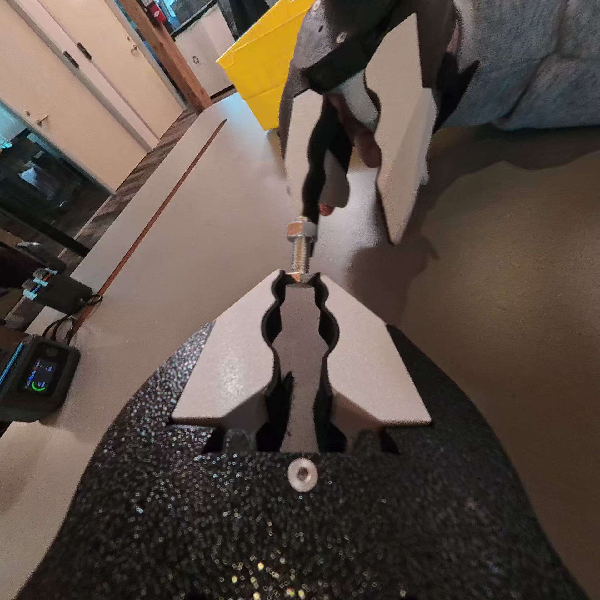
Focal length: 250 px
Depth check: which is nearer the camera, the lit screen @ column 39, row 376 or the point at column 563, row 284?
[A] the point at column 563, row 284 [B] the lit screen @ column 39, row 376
[A]
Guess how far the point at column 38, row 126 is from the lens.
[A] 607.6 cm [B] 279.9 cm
[B]
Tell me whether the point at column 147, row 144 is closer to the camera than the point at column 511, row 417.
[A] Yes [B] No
[B]
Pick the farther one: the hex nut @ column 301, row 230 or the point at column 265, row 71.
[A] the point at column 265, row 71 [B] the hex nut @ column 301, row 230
[A]
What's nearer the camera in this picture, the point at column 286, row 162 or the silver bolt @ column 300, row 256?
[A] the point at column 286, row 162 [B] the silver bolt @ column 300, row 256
[B]
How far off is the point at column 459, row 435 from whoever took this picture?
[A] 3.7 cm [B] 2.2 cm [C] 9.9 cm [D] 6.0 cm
[D]
